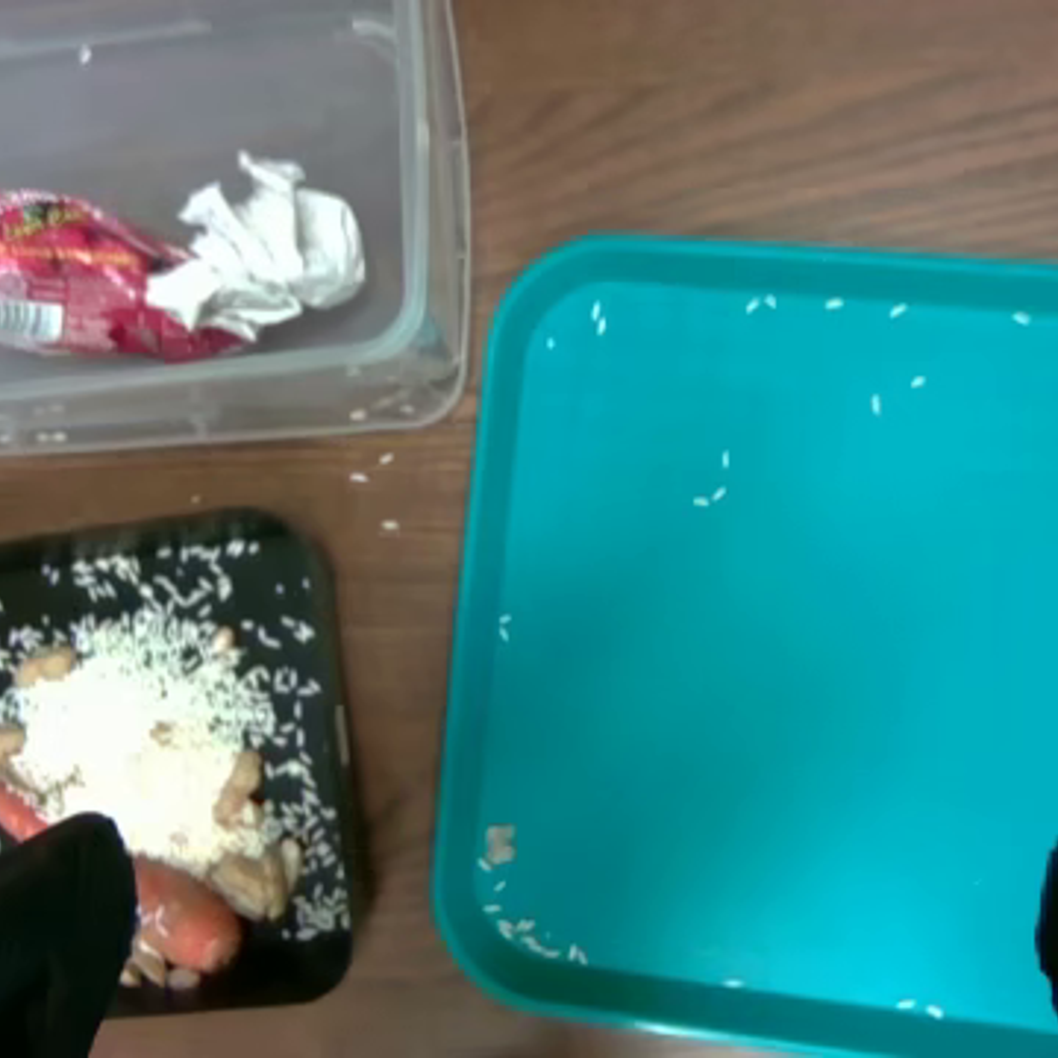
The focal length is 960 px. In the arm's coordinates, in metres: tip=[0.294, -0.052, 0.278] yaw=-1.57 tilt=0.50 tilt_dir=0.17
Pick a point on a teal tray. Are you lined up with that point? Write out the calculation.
Teal tray: at (988, 556)
Where the gripper would land: (655, 646)
Offset right in the picture ≈ 0.127 m
Offset up in the picture ≈ 0.036 m
Picture right, in the arm's axes = (cos(yaw), sin(yaw)) = (cos(-1.57), sin(-1.57)) = (0.001, -1.000)
Picture up, in the arm's axes = (-sin(yaw), cos(yaw)) = (1.000, 0.001)
Move = offset right × picture right + offset up × picture up = 0.127 × (0.001, -1.000) + 0.036 × (1.000, 0.001) = (0.036, -0.127) m
Target = tip + move = (0.294, -0.052) + (0.036, -0.127) = (0.330, -0.179) m
Length of the move = √(0.036² + (-0.127)²) = 0.132 m
Lined up (within 0.02 m)? 0.132 ≥ 0.02, so no
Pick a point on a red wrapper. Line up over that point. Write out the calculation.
Red wrapper: at (48, 265)
Where the gripper would land: (655, 646)
Offset right in the picture ≈ -0.246 m
Offset up in the picture ≈ 0.151 m
Picture right, in the arm's axes = (cos(yaw), sin(yaw)) = (cos(-1.57), sin(-1.57)) = (0.001, -1.000)
Picture up, in the arm's axes = (-sin(yaw), cos(yaw)) = (1.000, 0.001)
Move = offset right × picture right + offset up × picture up = -0.246 × (0.001, -1.000) + 0.151 × (1.000, 0.001) = (0.151, 0.246) m
Target = tip + move = (0.294, -0.052) + (0.151, 0.246) = (0.445, 0.194) m
Length of the move = √(0.151² + 0.246²) = 0.289 m
Lined up already (within 0.02 m)? 0.289 ≥ 0.02, so no
